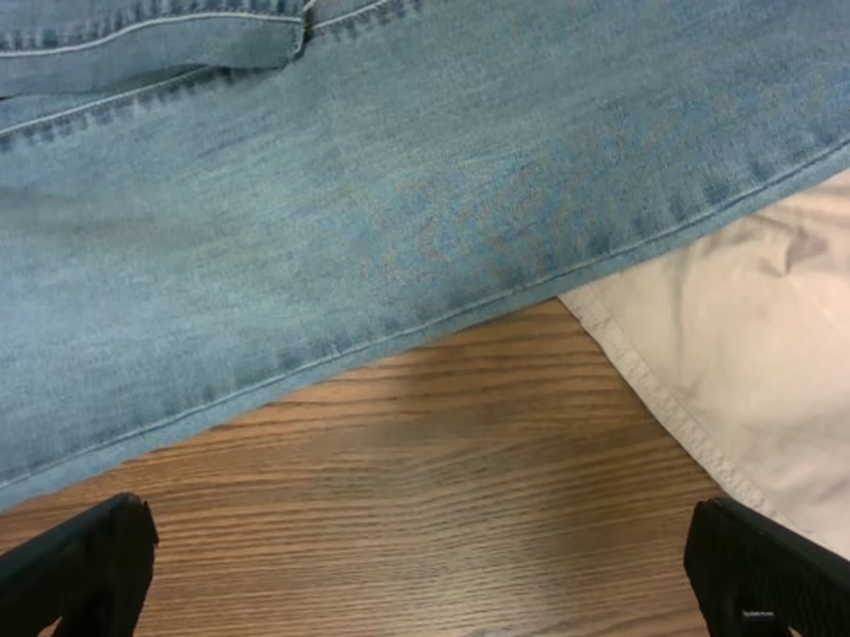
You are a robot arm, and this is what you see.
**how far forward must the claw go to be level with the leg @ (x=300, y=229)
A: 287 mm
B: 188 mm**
B

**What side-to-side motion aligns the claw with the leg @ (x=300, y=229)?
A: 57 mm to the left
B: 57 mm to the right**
A

